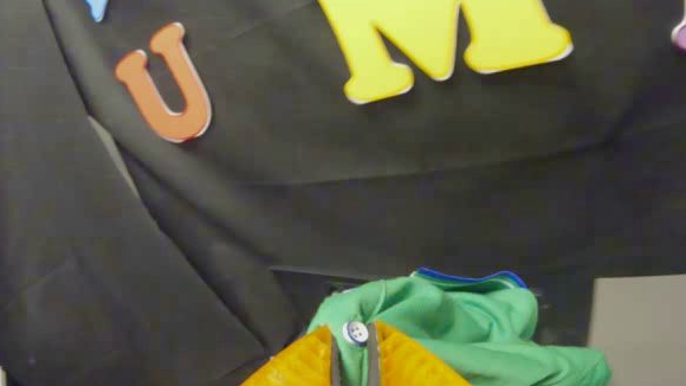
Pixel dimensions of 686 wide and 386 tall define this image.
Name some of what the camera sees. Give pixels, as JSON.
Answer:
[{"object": "garment", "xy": [503, 348]}]

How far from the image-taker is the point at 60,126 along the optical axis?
0.934 m

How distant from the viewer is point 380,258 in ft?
3.049

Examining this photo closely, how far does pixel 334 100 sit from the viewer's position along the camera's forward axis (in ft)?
2.210

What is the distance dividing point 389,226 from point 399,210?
65 millimetres

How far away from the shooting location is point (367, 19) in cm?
53.7

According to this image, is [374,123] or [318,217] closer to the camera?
[374,123]

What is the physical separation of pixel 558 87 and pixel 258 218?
0.811 m

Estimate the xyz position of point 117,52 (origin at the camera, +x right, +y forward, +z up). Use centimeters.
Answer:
(-64.3, 86.4, 44.1)

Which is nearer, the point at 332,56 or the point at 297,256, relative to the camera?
the point at 332,56

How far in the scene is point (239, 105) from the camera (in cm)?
78.4

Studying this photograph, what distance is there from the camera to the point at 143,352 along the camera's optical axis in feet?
3.612

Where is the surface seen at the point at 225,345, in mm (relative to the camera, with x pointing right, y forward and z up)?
(-439, 1260, -648)

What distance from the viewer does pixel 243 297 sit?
50.47 inches

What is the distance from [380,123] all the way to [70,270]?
109.5 cm

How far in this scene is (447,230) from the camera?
778 millimetres

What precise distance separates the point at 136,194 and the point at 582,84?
1.213m

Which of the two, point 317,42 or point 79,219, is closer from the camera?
point 317,42
